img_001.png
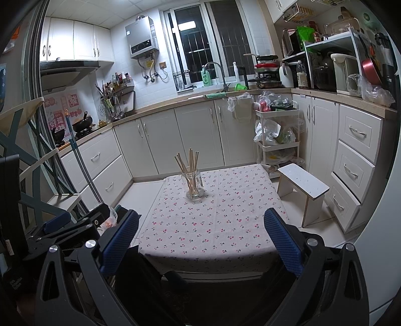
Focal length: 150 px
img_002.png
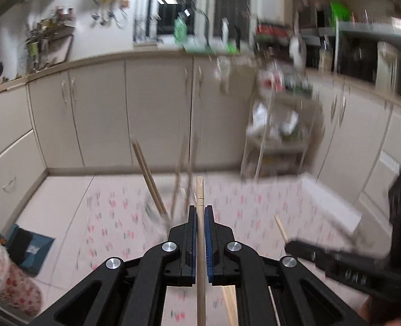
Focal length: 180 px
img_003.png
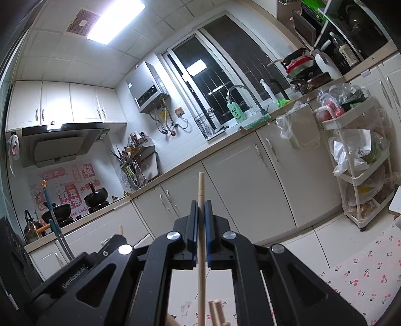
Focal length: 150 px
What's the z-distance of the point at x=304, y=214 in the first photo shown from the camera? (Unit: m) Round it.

approximately 0.78 m

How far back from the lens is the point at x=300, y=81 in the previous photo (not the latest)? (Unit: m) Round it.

approximately 0.80 m

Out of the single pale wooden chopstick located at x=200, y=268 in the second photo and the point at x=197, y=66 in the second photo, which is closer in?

the single pale wooden chopstick located at x=200, y=268 in the second photo

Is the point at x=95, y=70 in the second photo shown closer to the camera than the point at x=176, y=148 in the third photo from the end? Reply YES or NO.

YES

